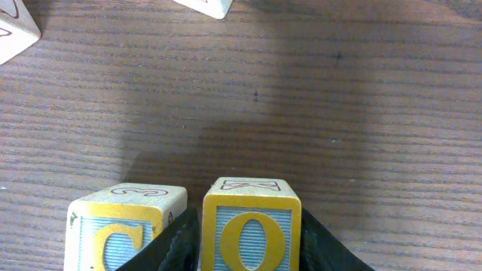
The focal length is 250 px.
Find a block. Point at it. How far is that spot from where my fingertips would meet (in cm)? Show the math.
Where the fingertips would meet: at (240, 222), depth: about 9.5 cm
Block: at (251, 206), depth: about 7.3 cm
Forward = object depth - fingertip depth = 7.3 - 9.5 = -2.2 cm
Right of the fingertips: about 0.4 cm
Down from the fingertips: about -1.3 cm
Total distance = sqrt(forward^2 + right^2 + down^2) = sqrt((-2.2)^2 + 0.4^2 + (-1.3)^2) = 2.6 cm
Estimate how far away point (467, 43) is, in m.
0.101
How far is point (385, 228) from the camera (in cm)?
10.2
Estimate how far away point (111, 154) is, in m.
0.105
